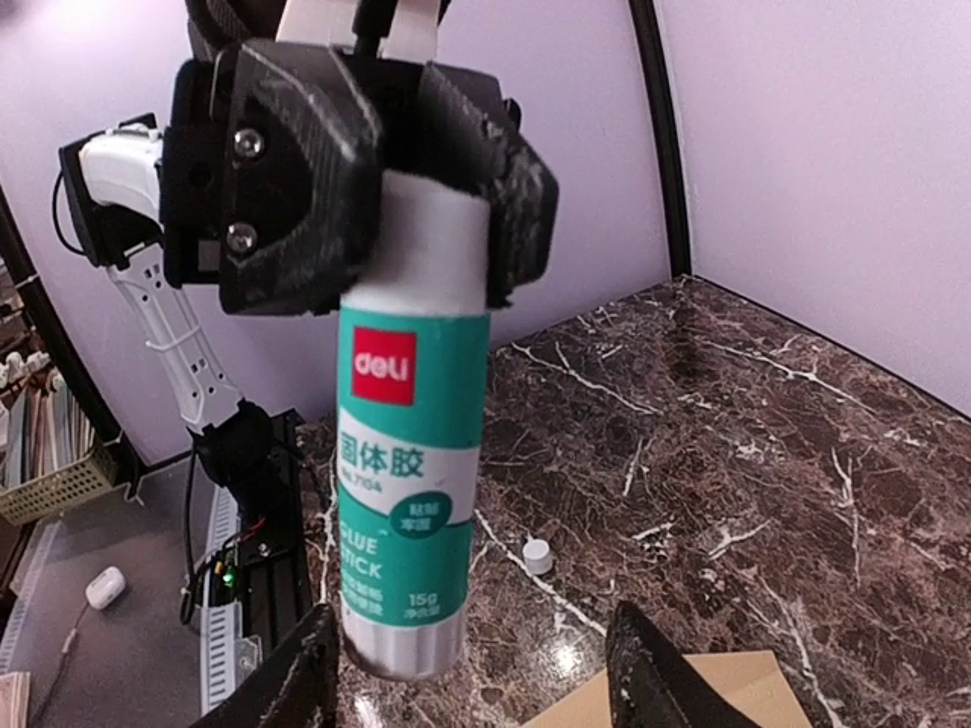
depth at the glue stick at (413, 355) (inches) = 3
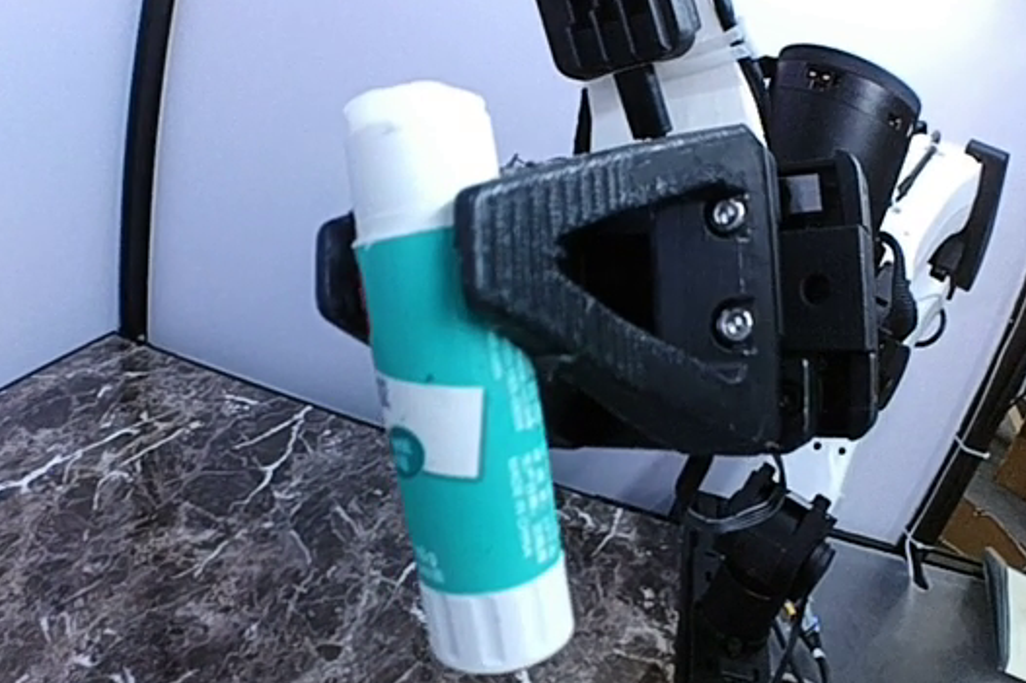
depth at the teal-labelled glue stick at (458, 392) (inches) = 3
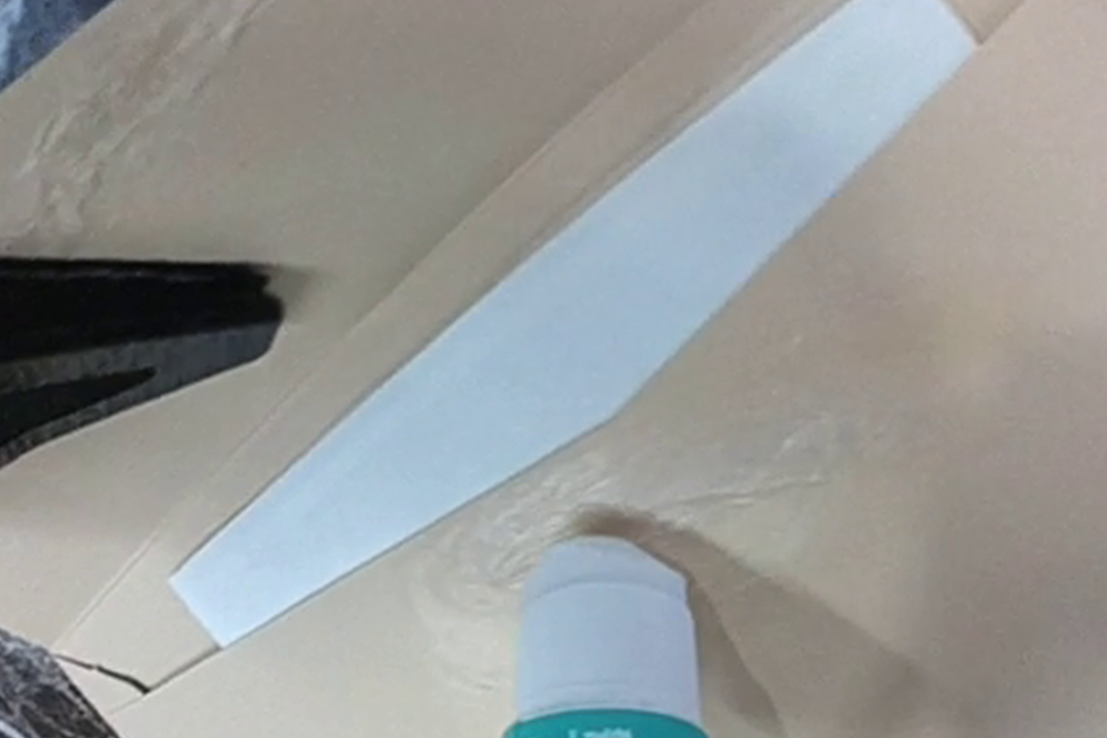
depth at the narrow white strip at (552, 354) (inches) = 4
